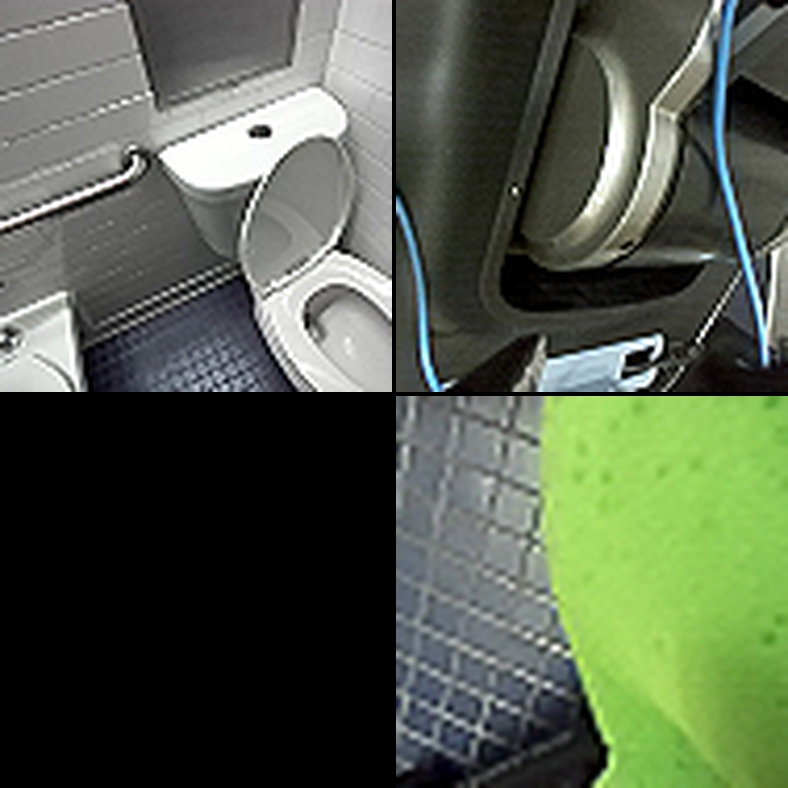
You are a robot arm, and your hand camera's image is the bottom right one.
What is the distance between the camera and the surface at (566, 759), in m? 0.407 metres
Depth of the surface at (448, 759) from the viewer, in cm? 75.9 centimetres
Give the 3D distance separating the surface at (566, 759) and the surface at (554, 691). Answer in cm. 25.5 centimetres
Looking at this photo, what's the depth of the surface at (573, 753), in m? 0.410 metres
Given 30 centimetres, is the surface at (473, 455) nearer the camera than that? nope
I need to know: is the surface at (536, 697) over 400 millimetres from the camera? yep
